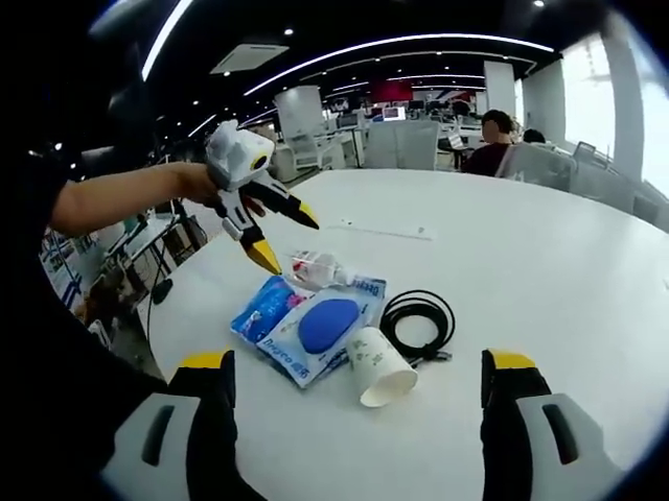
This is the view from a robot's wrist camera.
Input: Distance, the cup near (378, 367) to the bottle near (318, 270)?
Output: 23.9 centimeters
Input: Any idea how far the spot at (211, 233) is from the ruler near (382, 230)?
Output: 223.7 centimeters
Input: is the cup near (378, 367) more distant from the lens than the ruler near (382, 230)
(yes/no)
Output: no
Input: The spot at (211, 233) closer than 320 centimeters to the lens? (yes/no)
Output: yes
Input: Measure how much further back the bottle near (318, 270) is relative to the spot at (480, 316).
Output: 10.3 centimeters
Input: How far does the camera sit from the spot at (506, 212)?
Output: 56.6 centimeters
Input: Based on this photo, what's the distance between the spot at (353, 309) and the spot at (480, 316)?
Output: 21.1 centimeters
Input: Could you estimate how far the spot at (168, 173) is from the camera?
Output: 22.5 centimeters
